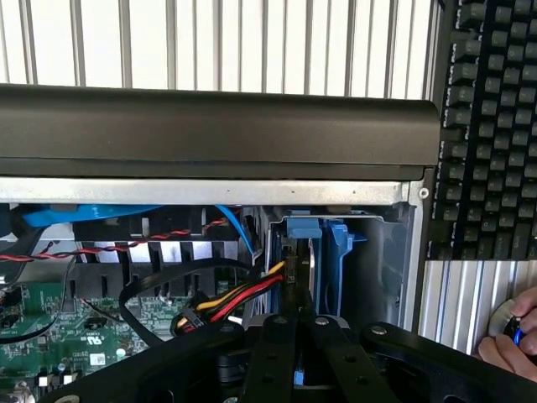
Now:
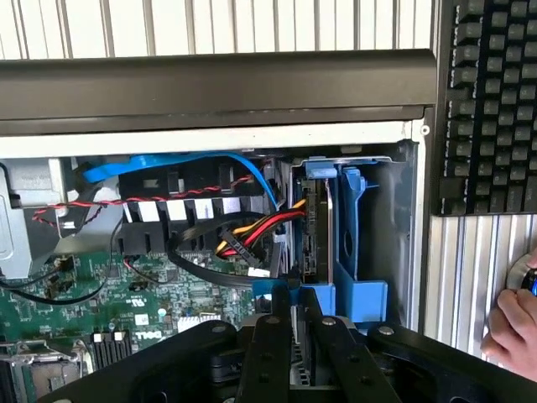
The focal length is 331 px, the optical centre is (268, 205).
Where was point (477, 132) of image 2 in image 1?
[468, 175]
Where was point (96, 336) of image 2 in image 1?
[41, 379]
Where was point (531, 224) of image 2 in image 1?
[515, 270]
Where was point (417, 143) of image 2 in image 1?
[414, 207]
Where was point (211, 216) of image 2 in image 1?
[178, 259]
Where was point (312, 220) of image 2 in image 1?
[291, 284]
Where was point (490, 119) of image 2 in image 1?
[482, 163]
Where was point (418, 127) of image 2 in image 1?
[416, 189]
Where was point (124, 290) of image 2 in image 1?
[79, 327]
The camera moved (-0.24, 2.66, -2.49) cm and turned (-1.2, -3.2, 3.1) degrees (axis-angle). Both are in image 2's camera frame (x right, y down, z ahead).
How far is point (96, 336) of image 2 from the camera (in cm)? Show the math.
Match in image 1: (41, 379)
Lens distortion: small
With the camera's turn undone = (41, 379) rotated by (1.2, 3.2, -3.1) degrees = (78, 375)
Parallax in y = 375 - 336 = 39 px
Pixels from centre = 375 - 205 = 170 px
Depth = (focal length * move down - pixels from centre * move ahead) / parallax = (331 * 2.66 - 170 * (-2.49)) / 39 = (880.46 - (-423.3)) / 39 = 1303.76 / 39 = 33.4 cm
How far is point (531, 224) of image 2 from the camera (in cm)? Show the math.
Match in image 1: (515, 270)
Lens distortion: small
With the camera's turn undone = (515, 270) rotated by (1.2, 3.2, -3.1) degrees = (547, 251)
Parallax in y = 251 - 224 = 27 px
Pixels from centre = 251 - 205 = 46 px
Depth = (focal length * move down - pixels from centre * move ahead) / parallax = (331 * 2.66 - 46 * (-2.49)) / 27 = (880.46 - (-114.54)) / 27 = 995 / 27 = 36.9 cm
